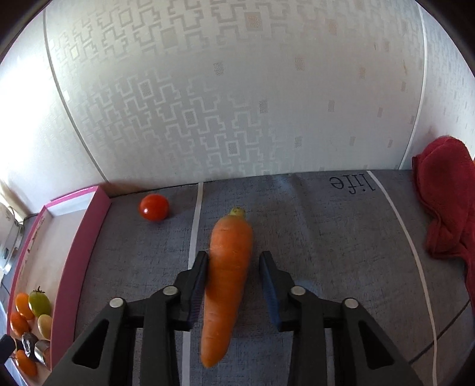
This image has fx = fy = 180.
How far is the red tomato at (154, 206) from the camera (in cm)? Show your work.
Physical span ≈ 2.6 cm
Edges: (154, 193), (154, 222)
Span in the image = 222 − 193 = 29 px
Distance = focal length × physical span ÷ span in the image = 180 × 2.6 ÷ 29 = 16.1 cm
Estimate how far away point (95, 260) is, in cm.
14.4
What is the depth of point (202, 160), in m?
0.174
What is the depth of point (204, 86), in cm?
11.9
